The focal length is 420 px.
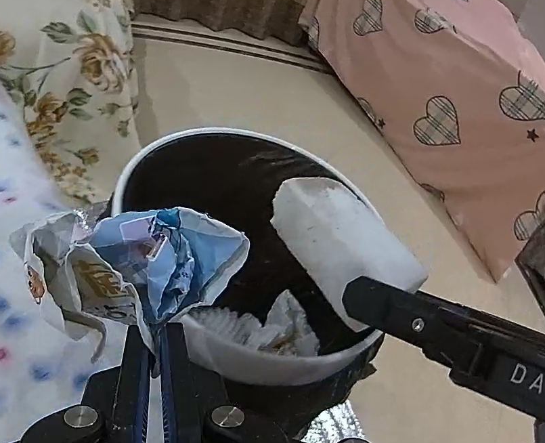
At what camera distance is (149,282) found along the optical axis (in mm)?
108

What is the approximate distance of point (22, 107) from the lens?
713 mm

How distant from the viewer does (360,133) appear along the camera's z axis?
5.322ft

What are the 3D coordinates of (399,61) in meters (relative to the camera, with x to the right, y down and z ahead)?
(0.529, -0.602, 1.504)

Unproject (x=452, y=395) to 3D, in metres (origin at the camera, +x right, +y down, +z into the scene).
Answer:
(0.476, 0.411, 0.911)

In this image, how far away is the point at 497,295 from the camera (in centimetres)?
124.8

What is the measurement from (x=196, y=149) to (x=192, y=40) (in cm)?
160.8

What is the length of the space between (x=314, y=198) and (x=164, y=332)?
0.112 meters

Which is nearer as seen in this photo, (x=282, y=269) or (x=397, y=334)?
(x=397, y=334)

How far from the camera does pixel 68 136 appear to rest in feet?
2.569

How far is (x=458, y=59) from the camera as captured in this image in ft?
4.210

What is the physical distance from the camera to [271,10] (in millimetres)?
1954

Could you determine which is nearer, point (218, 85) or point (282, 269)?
point (282, 269)

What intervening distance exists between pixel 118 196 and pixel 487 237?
1364 millimetres

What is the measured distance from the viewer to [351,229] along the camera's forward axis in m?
0.189

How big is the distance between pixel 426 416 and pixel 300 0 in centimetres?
191.4

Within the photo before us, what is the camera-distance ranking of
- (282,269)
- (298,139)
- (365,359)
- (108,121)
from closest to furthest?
(365,359), (282,269), (108,121), (298,139)

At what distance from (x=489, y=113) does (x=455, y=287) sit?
1.827 ft

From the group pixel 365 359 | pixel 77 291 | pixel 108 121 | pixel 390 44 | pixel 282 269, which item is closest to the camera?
pixel 77 291

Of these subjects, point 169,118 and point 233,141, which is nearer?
point 233,141

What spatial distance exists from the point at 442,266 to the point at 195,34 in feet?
4.700

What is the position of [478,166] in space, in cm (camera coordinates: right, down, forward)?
(71.3, -17.8, 129.1)

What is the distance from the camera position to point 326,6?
1845mm
